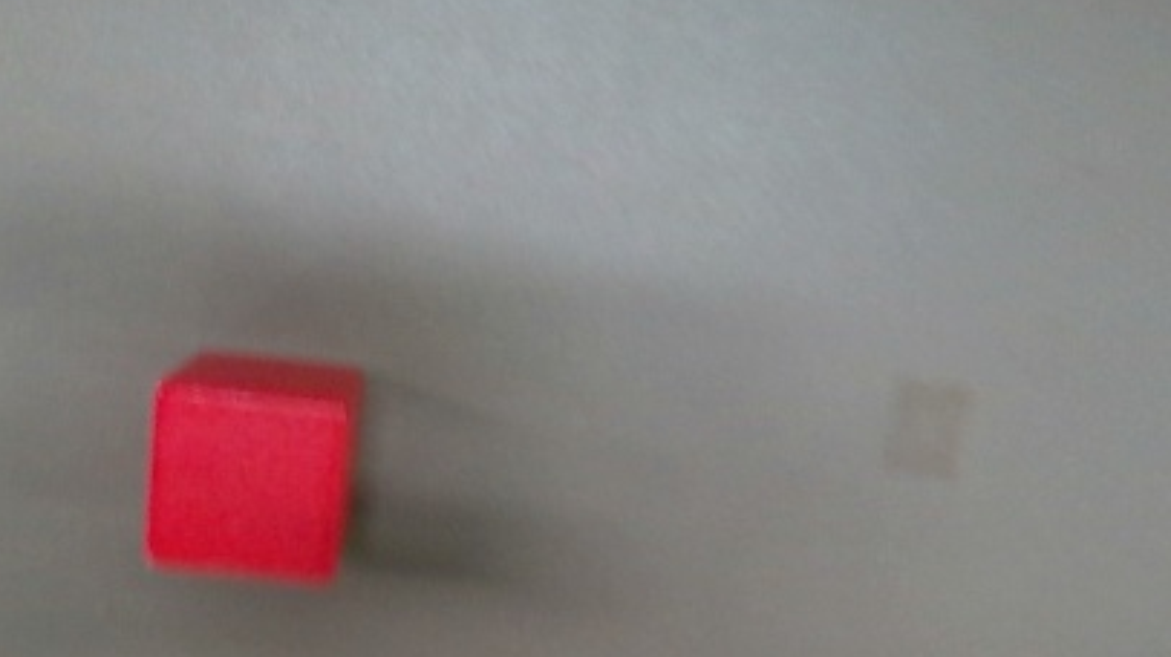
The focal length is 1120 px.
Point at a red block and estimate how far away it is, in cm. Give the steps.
Location: (252, 468)
Opposite edges: (148, 455), (352, 477)
Size in pixels = √((352 - 148)² + (477 - 455)²) = 205 px
Physical size ≈ 5.2 cm
Distance = focal length × physical size / size in pixels = 1120 × 5.2 / 205 = 28.4 cm
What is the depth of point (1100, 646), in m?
0.350
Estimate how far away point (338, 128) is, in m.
0.315
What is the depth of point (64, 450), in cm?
33.4
